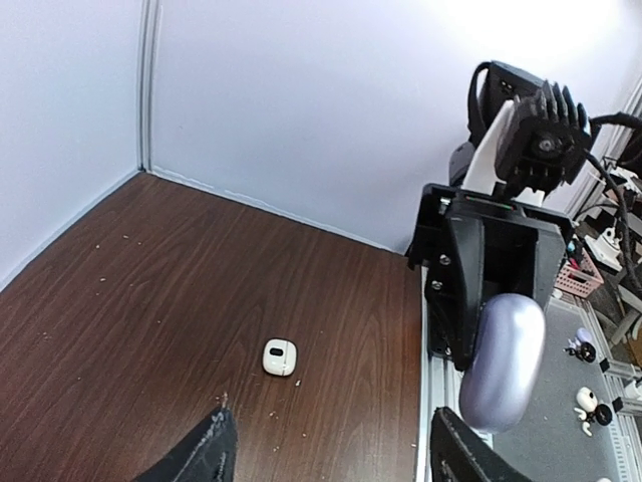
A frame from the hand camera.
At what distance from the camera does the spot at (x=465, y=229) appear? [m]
Around 0.165 m
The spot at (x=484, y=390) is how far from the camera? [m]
Around 0.116 m
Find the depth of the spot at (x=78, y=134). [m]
Around 0.509 m
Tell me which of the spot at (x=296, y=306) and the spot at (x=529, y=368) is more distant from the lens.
The spot at (x=296, y=306)
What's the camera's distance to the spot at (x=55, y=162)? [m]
Around 0.471 m
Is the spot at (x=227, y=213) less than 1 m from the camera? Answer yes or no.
Yes
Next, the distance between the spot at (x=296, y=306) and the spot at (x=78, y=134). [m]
Around 0.543 m
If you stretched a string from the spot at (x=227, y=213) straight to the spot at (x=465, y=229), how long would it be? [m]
Around 0.600 m
